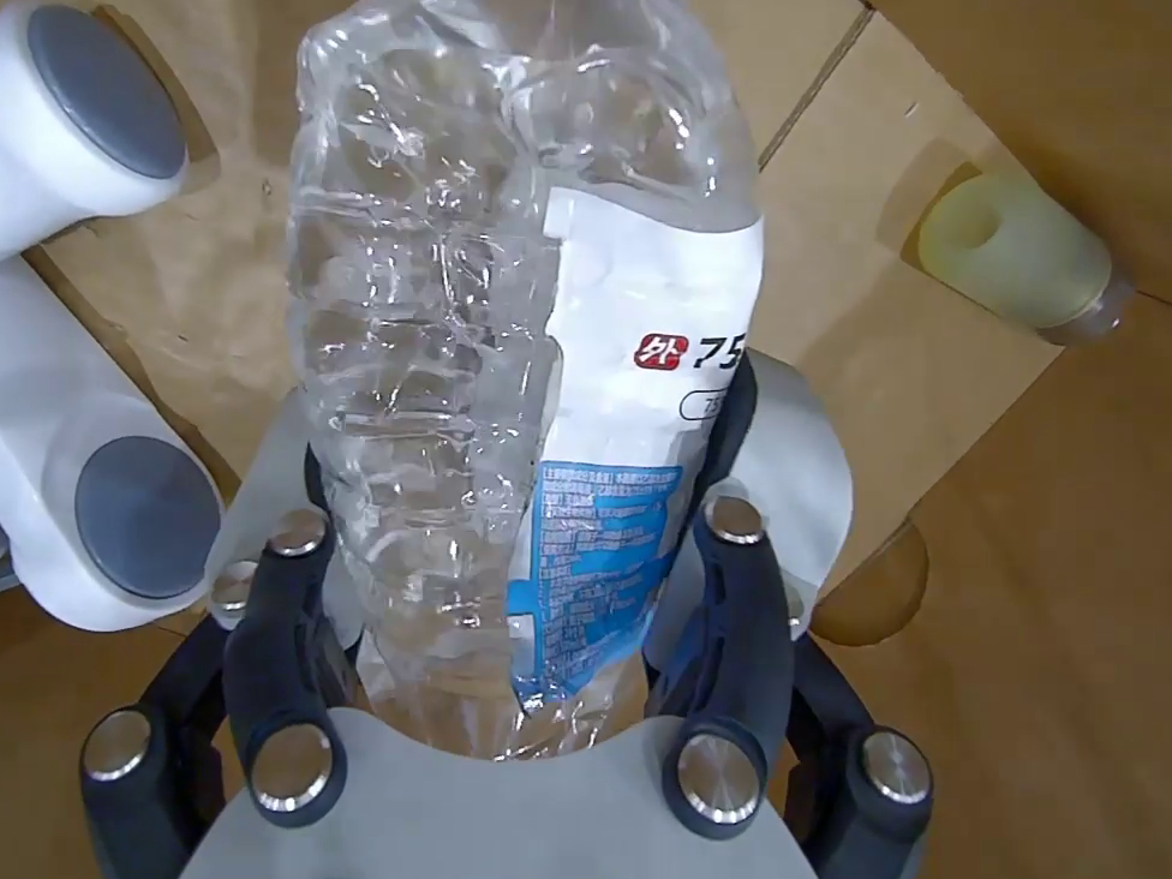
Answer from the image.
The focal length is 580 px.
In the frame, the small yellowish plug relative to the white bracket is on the right.
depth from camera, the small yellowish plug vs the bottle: farther
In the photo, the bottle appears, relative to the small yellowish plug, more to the left.
